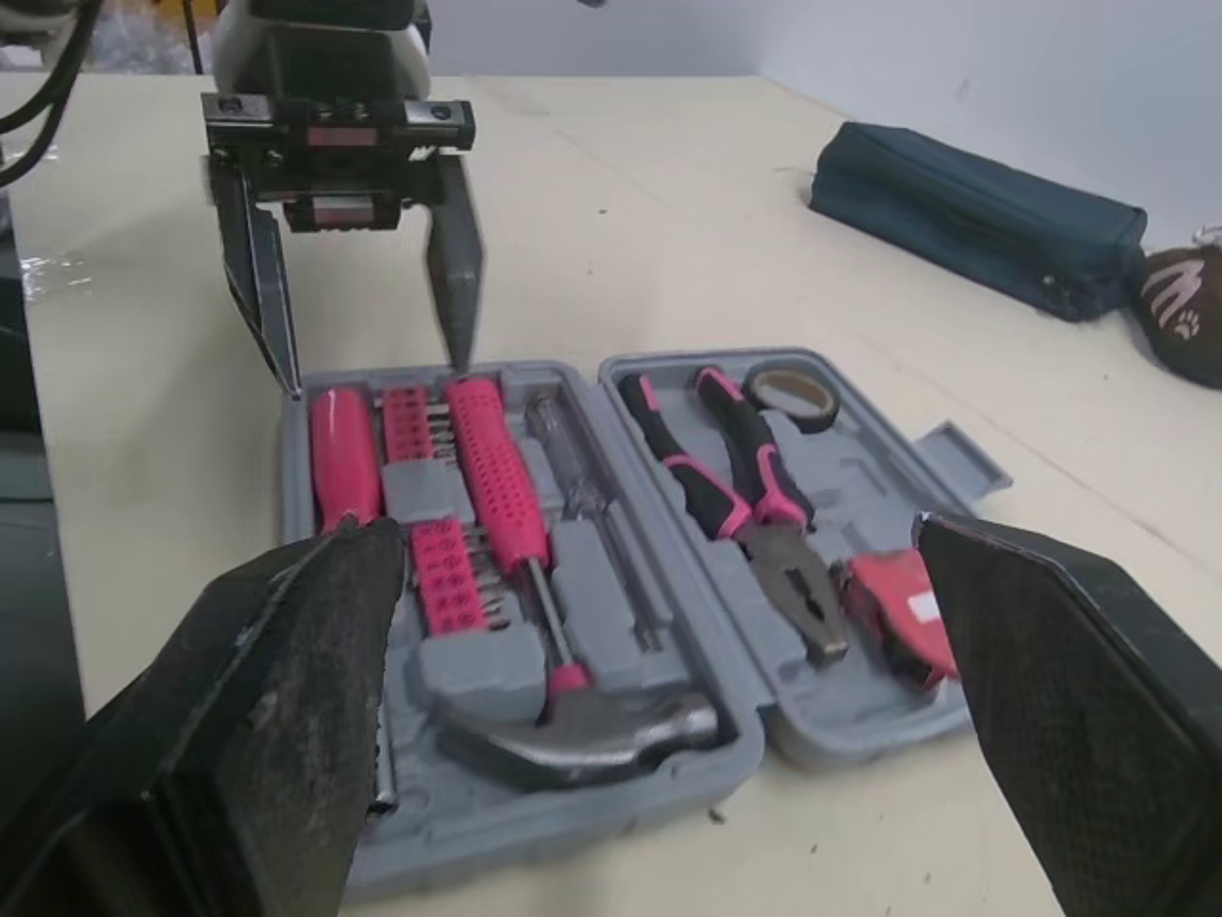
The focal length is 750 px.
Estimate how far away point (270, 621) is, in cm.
6.5
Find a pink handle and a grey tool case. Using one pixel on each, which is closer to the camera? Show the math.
Pink handle: at (346, 478), depth ≈ 24.8 cm
Grey tool case: at (715, 639), depth ≈ 21.9 cm
Comparison: 21.9 < 24.8
Closer: grey tool case
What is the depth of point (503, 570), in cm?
23.5
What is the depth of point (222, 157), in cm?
20.8
